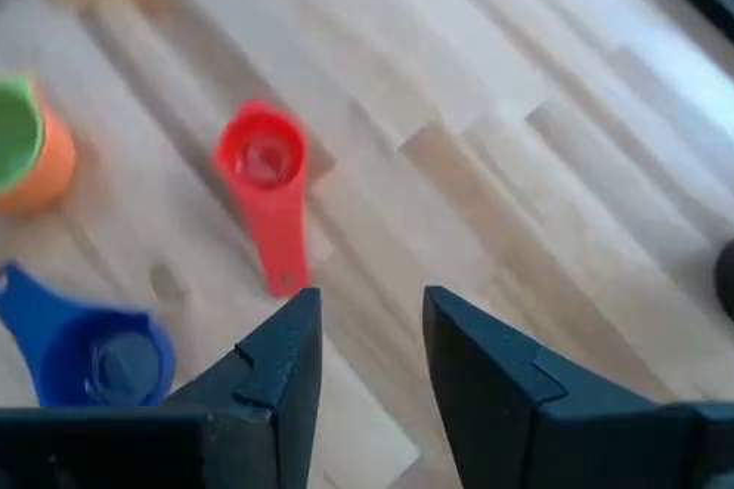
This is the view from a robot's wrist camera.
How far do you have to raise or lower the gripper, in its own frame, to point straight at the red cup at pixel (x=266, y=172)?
3.1 centimeters down
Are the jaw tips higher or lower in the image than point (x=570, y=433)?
Higher
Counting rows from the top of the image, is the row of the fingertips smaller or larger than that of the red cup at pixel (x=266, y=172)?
Larger
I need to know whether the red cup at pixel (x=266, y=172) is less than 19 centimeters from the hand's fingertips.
No
